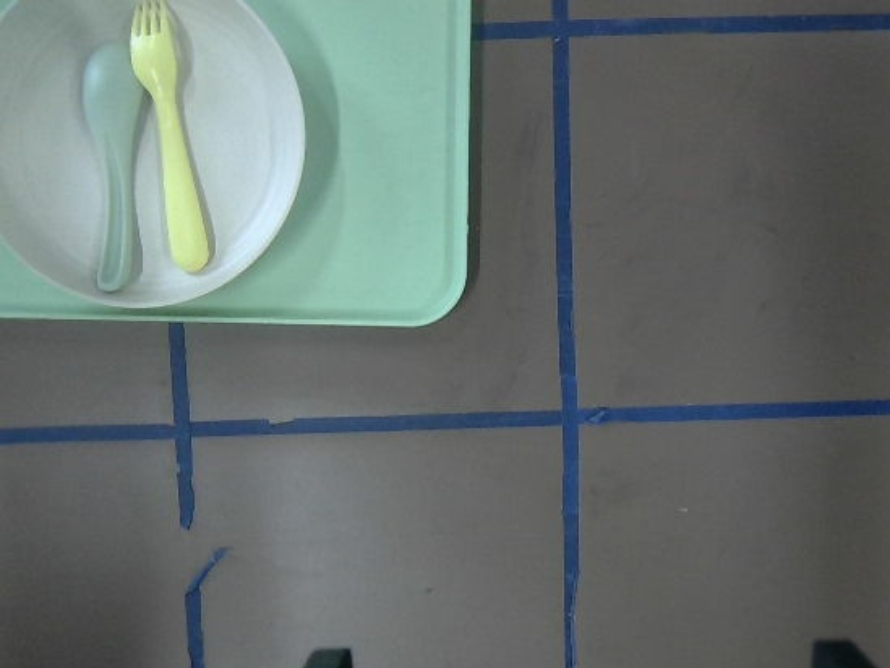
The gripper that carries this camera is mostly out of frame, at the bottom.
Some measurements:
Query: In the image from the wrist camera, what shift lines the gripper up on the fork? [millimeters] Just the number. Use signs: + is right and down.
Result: [-230, -226]
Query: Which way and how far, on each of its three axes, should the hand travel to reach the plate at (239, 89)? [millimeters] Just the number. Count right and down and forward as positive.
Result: [-186, -208, +315]
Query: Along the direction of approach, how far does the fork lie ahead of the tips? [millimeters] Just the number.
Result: 300
